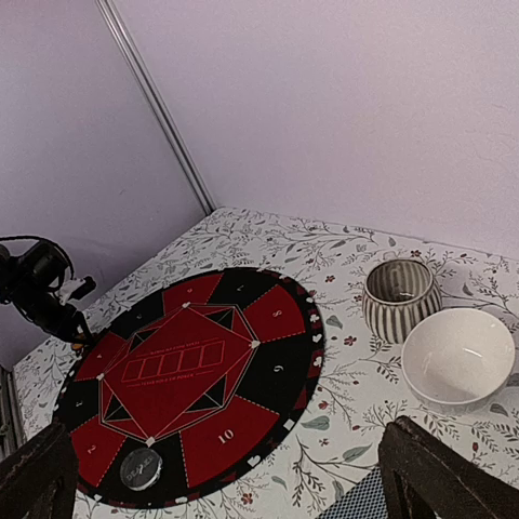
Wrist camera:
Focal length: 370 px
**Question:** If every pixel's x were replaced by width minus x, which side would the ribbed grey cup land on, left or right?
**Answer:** left

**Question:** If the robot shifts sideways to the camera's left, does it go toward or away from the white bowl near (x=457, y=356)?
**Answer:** away from

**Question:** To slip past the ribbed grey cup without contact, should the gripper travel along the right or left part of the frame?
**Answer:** left

